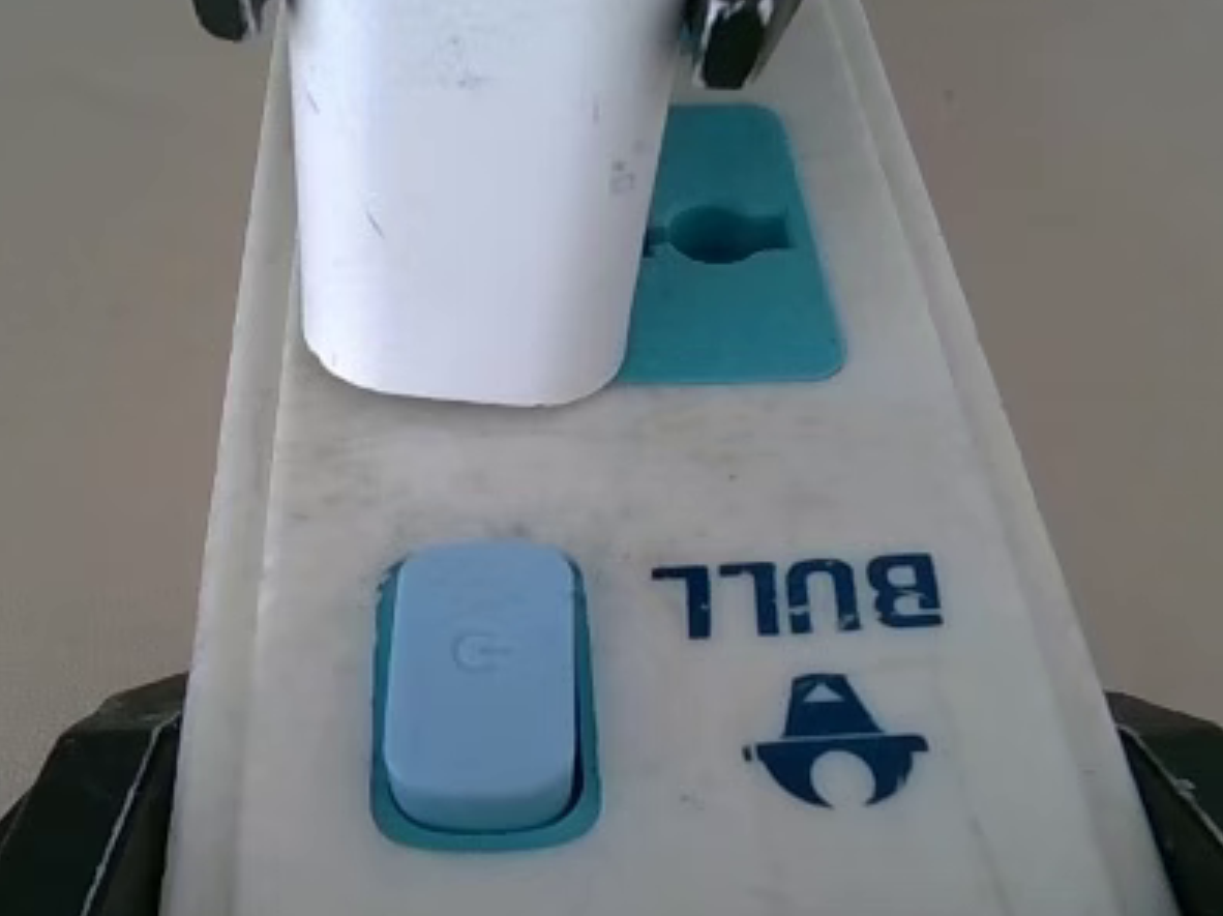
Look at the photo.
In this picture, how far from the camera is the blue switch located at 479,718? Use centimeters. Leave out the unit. 7.1
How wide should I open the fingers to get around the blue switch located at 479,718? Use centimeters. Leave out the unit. 1.1
